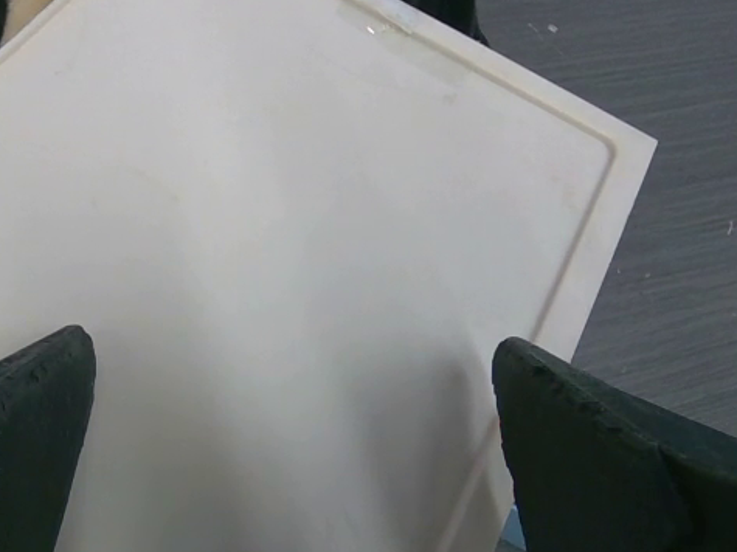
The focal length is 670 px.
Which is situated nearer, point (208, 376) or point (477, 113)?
point (208, 376)

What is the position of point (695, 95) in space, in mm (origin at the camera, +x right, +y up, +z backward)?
(264, 147, -570)

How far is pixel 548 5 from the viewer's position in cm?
57.4

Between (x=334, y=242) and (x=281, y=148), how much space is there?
0.031 metres

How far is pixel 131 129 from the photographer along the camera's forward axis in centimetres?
17.0

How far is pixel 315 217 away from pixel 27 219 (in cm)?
7.1

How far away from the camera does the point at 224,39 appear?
188 mm

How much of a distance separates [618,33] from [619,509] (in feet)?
1.858

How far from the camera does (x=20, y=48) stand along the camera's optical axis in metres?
0.173

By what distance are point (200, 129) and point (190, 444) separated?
0.270ft

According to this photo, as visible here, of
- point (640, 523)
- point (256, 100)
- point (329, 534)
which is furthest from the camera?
point (256, 100)

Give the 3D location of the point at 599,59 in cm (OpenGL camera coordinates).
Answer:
(18.6, 17.6, -56.2)

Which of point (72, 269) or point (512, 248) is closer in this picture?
point (72, 269)

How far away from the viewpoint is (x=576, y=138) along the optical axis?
198 millimetres

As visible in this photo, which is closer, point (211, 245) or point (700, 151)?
point (211, 245)

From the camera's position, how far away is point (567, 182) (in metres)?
0.191

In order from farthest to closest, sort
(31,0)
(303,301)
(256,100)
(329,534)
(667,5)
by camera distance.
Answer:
1. (667,5)
2. (31,0)
3. (256,100)
4. (303,301)
5. (329,534)

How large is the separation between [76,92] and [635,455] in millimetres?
156

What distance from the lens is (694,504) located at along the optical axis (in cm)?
7.7

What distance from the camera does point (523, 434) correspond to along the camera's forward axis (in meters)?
0.131

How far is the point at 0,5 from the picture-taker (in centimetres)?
26.1

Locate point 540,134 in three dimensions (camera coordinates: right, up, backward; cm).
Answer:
(4.8, 4.0, -19.6)

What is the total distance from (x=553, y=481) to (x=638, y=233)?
1.375 ft
